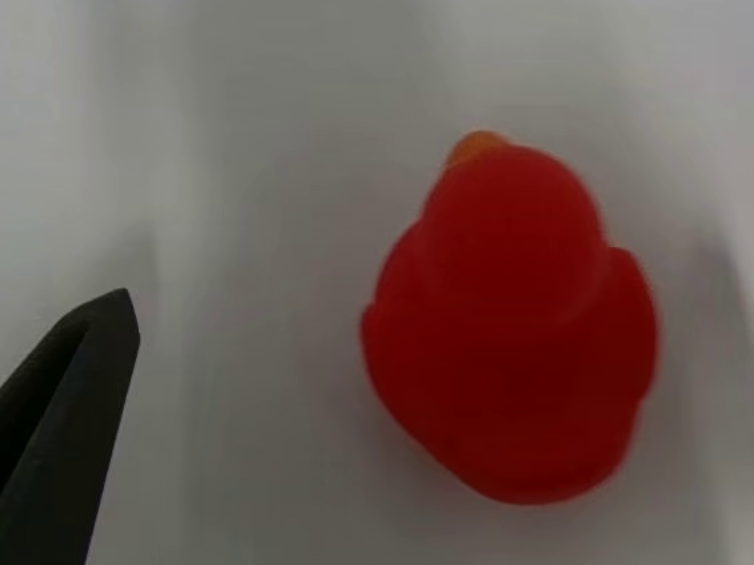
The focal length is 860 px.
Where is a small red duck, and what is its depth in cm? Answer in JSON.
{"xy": [509, 329], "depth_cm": 11.6}
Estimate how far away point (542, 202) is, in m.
0.113
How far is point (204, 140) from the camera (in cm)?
16.0
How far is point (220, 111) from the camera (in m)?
0.162
